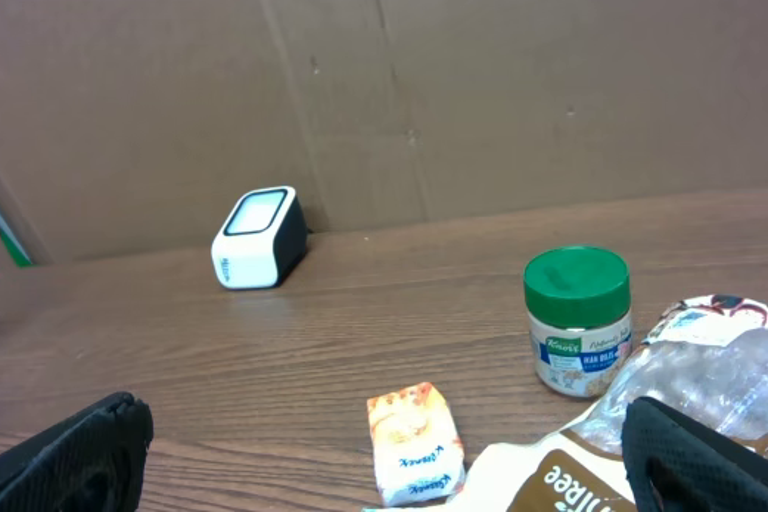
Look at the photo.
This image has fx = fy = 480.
- Can you estimate how wide the scanner actually is, in centimeters? A rough figure will do.
- Maybe 12 centimeters.
- what depth is the jar at
Report lengths in centimeters. A rough figure will do.
- Looks like 29 centimeters.
- How far off is the scanner from whoever took this picture, in centimeters? A rough figure will do.
- Depth: 58 centimeters.
- Next, the distance between the jar at pixel (575, 319) and the scanner at pixel (258, 235). Report lengths in centimeters. A rough figure will do.
- About 40 centimeters.
